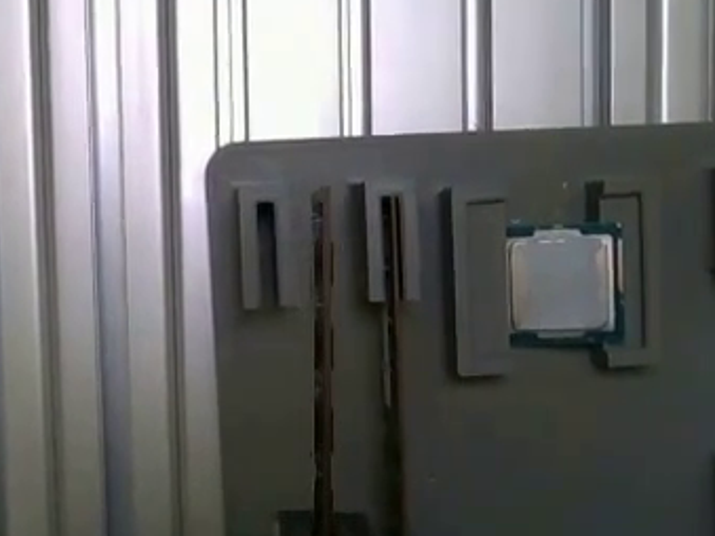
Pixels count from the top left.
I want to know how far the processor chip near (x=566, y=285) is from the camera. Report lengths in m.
0.262 m
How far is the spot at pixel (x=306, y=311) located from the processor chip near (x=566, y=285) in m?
0.079 m
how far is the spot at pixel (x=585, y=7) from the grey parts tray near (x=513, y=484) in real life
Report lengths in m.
0.155 m
